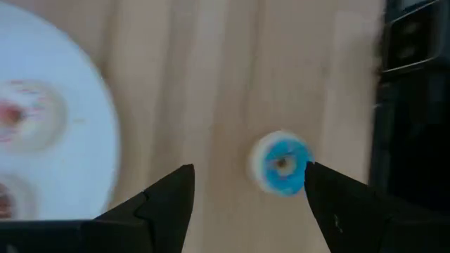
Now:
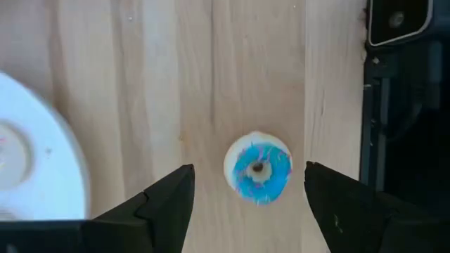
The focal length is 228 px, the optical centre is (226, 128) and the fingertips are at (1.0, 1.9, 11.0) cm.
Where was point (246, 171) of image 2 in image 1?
[272, 165]
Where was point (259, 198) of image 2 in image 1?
[283, 190]
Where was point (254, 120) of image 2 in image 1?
[280, 120]
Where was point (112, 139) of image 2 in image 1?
[146, 119]
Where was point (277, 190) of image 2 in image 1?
[299, 184]
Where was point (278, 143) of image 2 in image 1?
[301, 143]
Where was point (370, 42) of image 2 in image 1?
[385, 67]
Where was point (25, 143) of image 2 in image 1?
[60, 108]
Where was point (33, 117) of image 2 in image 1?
[76, 84]
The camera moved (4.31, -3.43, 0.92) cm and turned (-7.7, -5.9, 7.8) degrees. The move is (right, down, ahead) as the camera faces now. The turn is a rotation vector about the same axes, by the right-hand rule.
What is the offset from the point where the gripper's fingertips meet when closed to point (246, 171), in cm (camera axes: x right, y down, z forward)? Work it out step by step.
Same point in image 1: (272, 165)
Lens distortion: small
With the camera's turn undone = (272, 165) rotated by (7.7, 5.9, -7.8) degrees = (299, 126)
Disparity in x = 299 - 246 = 53 px
Pixels from centre = 299 - 226 = 73 px
Depth = (focal length * move right - pixels from centre * move ahead) / disparity = (228 * 4.31 - 73 * 0.92) / 53 = (982.68 - 67.16) / 53 = 915.52 / 53 = 17.3 cm
Right of the camera = (x - centre x) * depth / focal length = (246 - 226) * 17.3 / 228 = 1.5 cm
Down from the camera = (y - centre y) * depth / focal length = (171 - 128) * 17.3 / 228 = 3.3 cm
From the fingertips = (right, down, depth) - fingertips = (1.5, 3.3, 17.3) - (1.0, 1.9, 11.0) = (0.5, 1.4, 6.3) cm
Between the fingers? no
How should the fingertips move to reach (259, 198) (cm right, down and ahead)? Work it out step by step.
Same point in image 1: (283, 190)
Lens distortion: small
With the camera's turn undone = (283, 190) rotated by (7.7, 5.9, -7.8) degrees = (313, 150)
Disparity in x = 313 - 259 = 54 px
Pixels from centre = 313 - 226 = 87 px
Depth = (focal length * move right - pixels from centre * move ahead) / disparity = (228 * 4.31 - 87 * 0.92) / 54 = (982.68 - 80.04) / 54 = 902.64 / 54 = 16.7 cm
Right of the camera = (x - centre x) * depth / focal length = (259 - 226) * 16.7 / 228 = 2.4 cm
Down from the camera = (y - centre y) * depth / focal length = (198 - 128) * 16.7 / 228 = 5.1 cm
From the fingertips = (right, down, depth) - fingertips = (2.4, 5.1, 16.7) - (1.0, 1.9, 11.0) = (1.4, 3.2, 5.7) cm
Between the fingers? no
